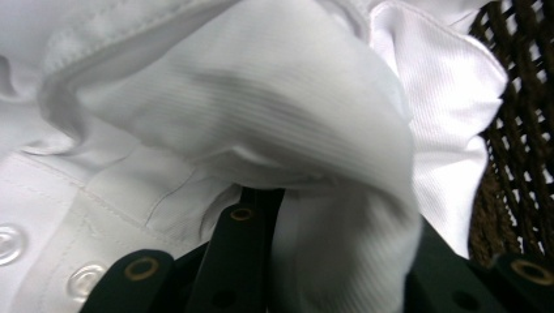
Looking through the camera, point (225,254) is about 6.3 cm away.
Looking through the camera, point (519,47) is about 16.8 cm away.
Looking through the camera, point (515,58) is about 17.0 cm away.
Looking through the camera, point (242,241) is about 6.7 cm away.
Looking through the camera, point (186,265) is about 6.8 cm away.
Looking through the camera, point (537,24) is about 16.6 cm away.
